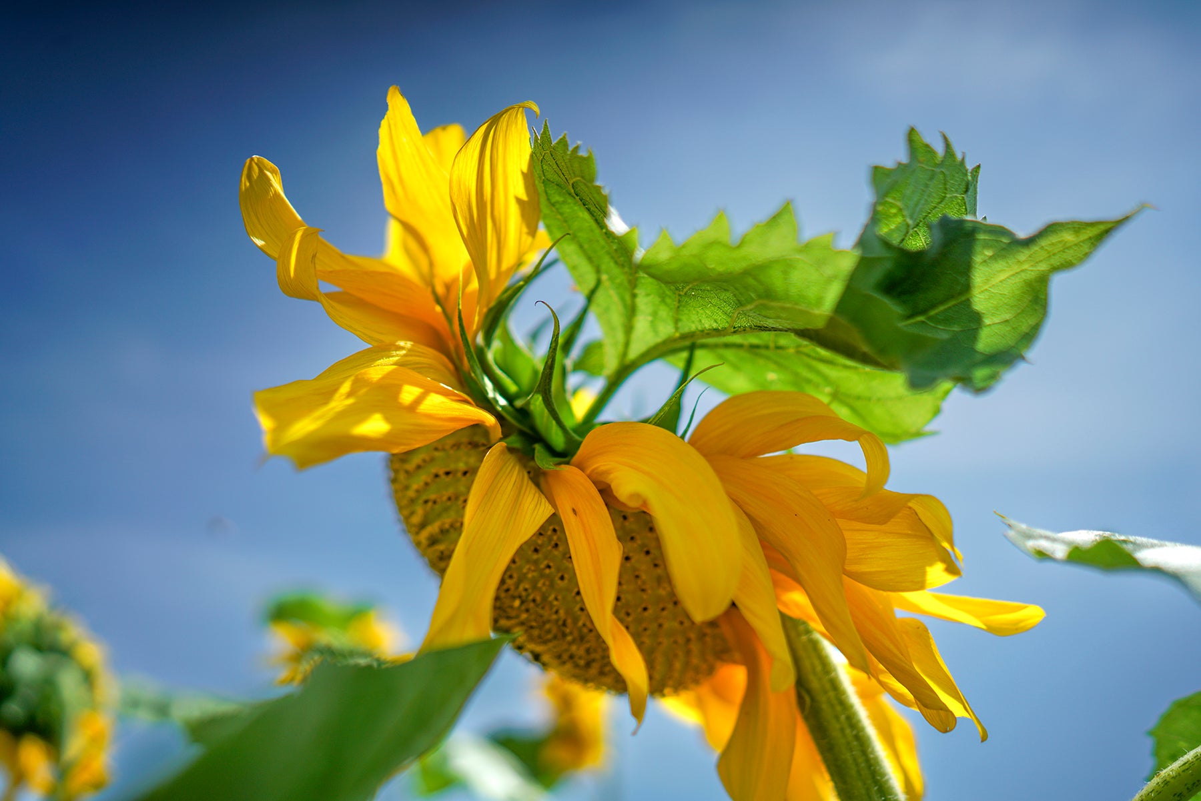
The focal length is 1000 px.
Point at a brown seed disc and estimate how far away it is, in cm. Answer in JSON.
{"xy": [555, 583], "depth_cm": 28.4}
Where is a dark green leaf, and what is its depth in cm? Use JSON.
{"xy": [959, 297], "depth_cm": 22.7}
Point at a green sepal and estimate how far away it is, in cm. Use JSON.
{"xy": [546, 399], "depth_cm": 27.6}
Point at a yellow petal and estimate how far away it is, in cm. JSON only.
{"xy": [597, 571], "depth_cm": 24.4}
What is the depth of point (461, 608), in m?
0.230
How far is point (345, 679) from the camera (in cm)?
17.7
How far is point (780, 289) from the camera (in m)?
0.247
